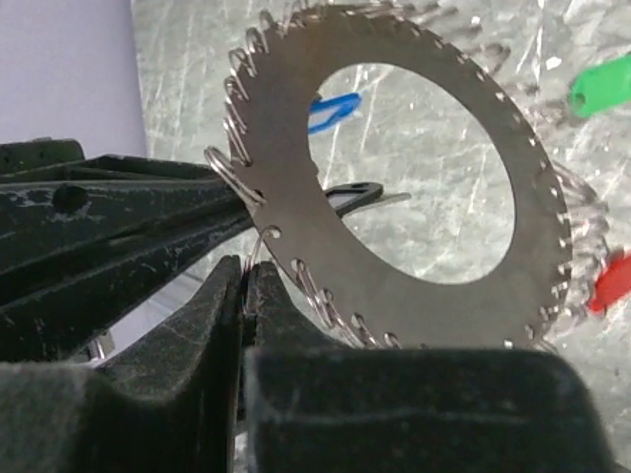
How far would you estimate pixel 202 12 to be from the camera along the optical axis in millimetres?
564

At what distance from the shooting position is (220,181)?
0.541 feet

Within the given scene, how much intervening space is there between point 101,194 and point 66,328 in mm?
34

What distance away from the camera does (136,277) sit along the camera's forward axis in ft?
0.480

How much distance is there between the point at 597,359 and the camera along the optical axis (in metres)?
0.377

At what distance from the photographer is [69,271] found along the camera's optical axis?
0.452 ft

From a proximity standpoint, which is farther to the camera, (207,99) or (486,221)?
(207,99)

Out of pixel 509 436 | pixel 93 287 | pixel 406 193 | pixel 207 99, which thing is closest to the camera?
pixel 509 436

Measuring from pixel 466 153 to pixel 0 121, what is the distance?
52.2cm

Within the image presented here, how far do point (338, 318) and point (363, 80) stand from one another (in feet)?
1.053

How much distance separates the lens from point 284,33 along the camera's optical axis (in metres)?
0.172

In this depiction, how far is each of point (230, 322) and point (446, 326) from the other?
0.085 meters

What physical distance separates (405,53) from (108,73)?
2.013 feet

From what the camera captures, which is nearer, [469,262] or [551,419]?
[551,419]

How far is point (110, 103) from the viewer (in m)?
0.704

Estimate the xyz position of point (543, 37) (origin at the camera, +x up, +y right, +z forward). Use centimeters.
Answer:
(12.1, 13.9, 34.5)

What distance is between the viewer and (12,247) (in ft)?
0.398

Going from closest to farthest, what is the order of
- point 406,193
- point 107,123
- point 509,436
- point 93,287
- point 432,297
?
1. point 509,436
2. point 93,287
3. point 432,297
4. point 406,193
5. point 107,123

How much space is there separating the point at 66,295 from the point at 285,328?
0.066m

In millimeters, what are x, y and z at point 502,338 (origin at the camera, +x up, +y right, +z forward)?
(-28, 52, 163)

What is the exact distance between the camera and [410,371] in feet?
0.115

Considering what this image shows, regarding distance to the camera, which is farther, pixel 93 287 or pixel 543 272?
pixel 543 272

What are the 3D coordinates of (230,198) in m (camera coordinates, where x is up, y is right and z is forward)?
(0.011, -0.026, 0.166)
